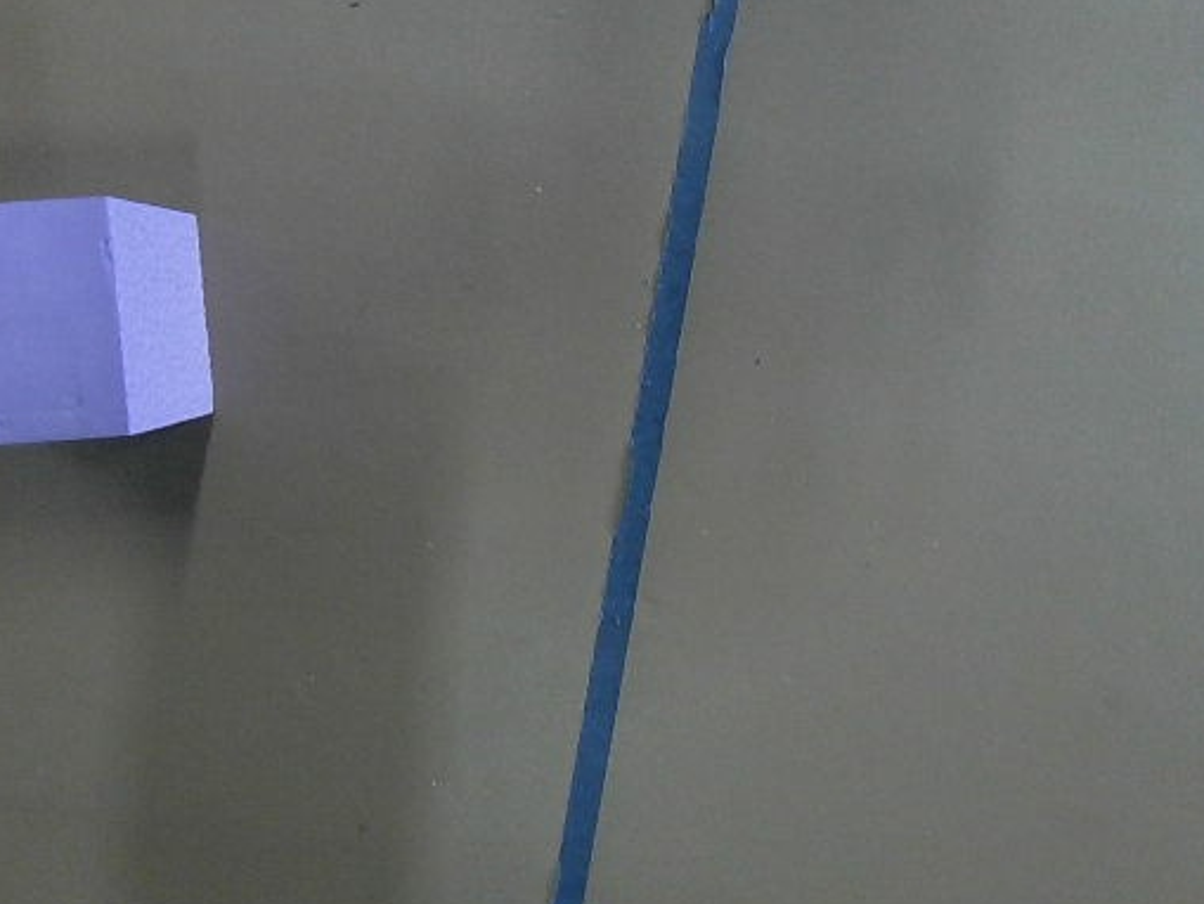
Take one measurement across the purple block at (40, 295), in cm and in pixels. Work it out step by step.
Actual span ≈ 5.9 cm
Endpoints: (34, 202), (51, 438)
Span in pixels = √((51 − 34)² + (438 − 202)²) = 237 px
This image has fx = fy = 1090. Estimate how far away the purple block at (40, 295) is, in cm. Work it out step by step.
Depth = focal length × actual span ÷ span in pixels = 1090 × 5.9 ÷ 237 = 27.1 cm
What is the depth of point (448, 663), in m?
0.341
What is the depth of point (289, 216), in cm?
33.3
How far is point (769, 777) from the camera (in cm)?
34.5
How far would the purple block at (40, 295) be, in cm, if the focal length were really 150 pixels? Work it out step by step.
Depth = focal length × actual span ÷ span in pixels = 150 × 5.9 ÷ 237 = 3.7 cm
